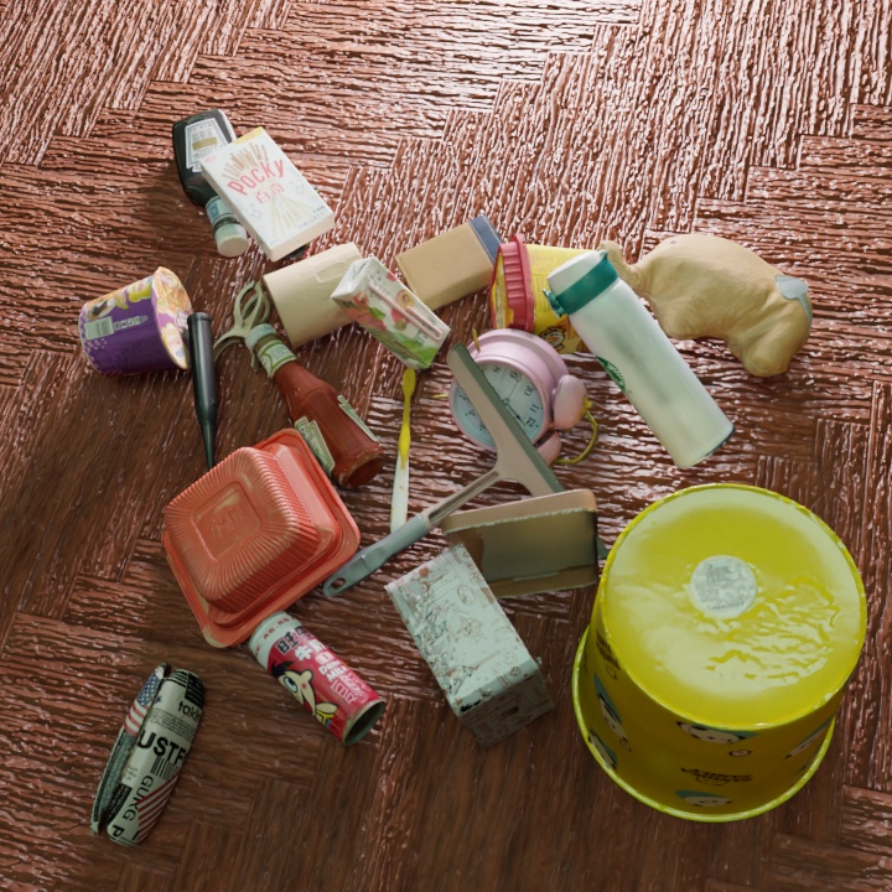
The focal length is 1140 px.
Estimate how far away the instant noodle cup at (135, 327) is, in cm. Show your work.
Opposite edges: (80, 311), (193, 311)
True span ≈ 12.3 cm
Apparent span = 193 - 80 = 113 px
Depth = focal length · true span / apparent span = 1140 · 12.3 / 113 = 124.1 cm
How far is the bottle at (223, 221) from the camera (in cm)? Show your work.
Opposite edges: (203, 111), (225, 257)
True span ≈ 17.3 cm
Apparent span = √((225 - 203)² + (257 - 111)²) = 148 px
Depth = focal length · true span / apparent span = 1140 · 17.3 / 148 = 133.3 cm
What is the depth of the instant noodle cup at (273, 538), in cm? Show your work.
Opposite edges: (181, 592), (330, 479)
True span ≈ 18.0 cm
Apparent span = √((330 - 181)² + (592 - 479)²) = 187 px
Depth = focal length · true span / apparent span = 1140 · 18.0 / 187 = 109.7 cm
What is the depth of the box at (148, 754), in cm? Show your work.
Opposite edges: (186, 669), (112, 841)
True span ≈ 17.1 cm
Apparent span = √((186 - 112)² + (841 - 669)²) = 187 px
Depth = focal length · true span / apparent span = 1140 · 17.1 / 187 = 104.2 cm
